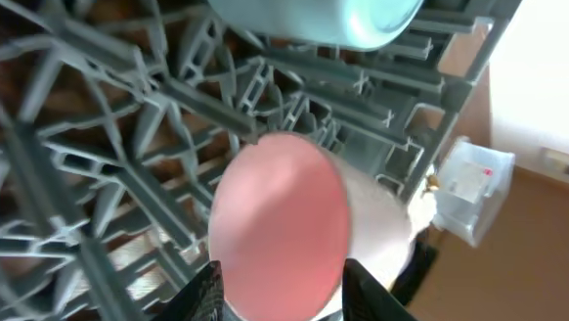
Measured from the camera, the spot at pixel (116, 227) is 19.1 centimetres away.
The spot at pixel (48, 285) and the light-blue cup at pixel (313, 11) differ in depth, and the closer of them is the light-blue cup at pixel (313, 11).
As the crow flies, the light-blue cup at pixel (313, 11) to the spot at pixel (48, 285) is 20.6 centimetres.
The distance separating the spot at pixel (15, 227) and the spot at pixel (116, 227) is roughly 4.9 centimetres.
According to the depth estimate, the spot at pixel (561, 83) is 61.2 centimetres from the camera.
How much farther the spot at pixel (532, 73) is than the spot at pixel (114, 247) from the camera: 42.4 centimetres.
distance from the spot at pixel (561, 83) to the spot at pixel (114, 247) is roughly 79.4 centimetres
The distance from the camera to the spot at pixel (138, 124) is 18.1 centimetres.
